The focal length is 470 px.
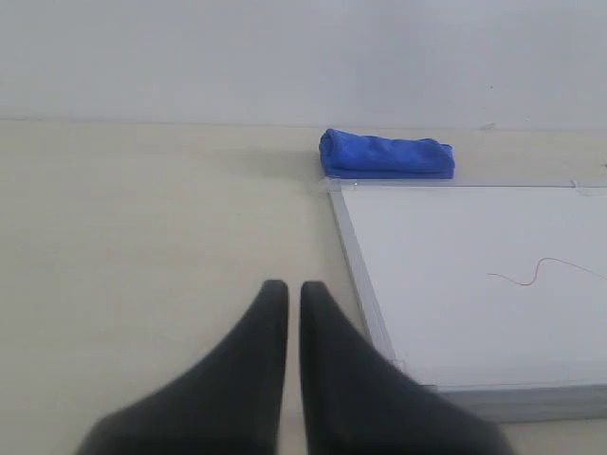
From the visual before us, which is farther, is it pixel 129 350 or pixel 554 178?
pixel 554 178

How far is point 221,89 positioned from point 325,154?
0.627 ft

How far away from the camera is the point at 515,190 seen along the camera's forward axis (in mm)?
562

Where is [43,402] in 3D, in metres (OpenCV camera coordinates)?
(-0.167, 0.126, 0.304)

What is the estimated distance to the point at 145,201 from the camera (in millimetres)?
506

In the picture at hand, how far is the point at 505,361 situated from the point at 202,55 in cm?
50.4

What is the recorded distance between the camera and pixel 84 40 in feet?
1.961

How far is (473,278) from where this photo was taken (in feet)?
1.388

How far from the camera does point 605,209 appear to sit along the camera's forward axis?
0.527 metres

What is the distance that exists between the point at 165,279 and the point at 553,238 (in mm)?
382

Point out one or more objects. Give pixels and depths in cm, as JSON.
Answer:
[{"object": "whiteboard", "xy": [454, 275], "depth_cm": 42.6}, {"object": "cloth", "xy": [388, 155], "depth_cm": 56.0}]

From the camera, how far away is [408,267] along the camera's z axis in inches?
17.03

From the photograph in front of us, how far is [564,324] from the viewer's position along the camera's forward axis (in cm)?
38.0

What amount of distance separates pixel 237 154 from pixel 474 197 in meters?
0.297

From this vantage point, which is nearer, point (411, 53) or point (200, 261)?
point (200, 261)

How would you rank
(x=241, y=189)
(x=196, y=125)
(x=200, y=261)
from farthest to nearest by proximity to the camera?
1. (x=196, y=125)
2. (x=241, y=189)
3. (x=200, y=261)

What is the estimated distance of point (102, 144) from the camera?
24.21 inches

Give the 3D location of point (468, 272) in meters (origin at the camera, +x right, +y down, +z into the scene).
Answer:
(0.152, 0.060, 0.429)
